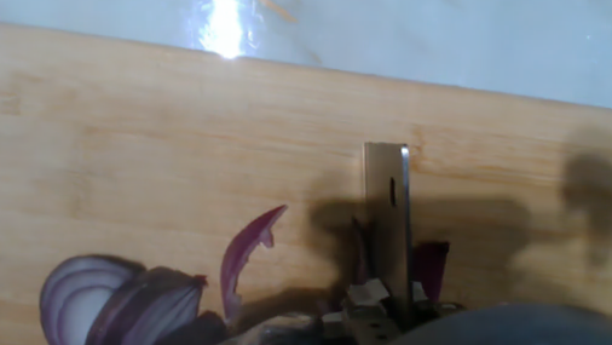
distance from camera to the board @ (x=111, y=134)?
About 23.1 cm
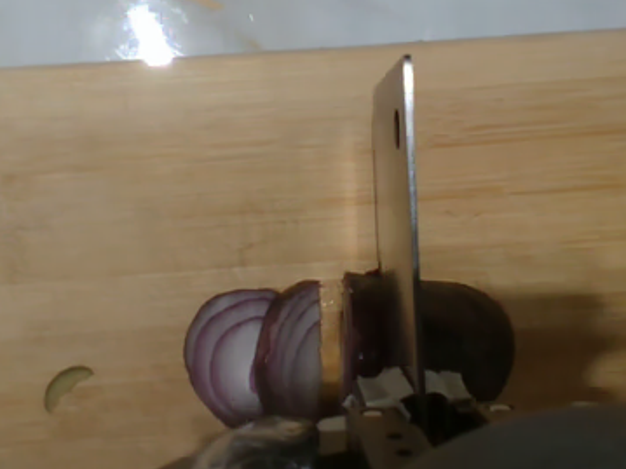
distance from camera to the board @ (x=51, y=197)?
About 28.4 cm
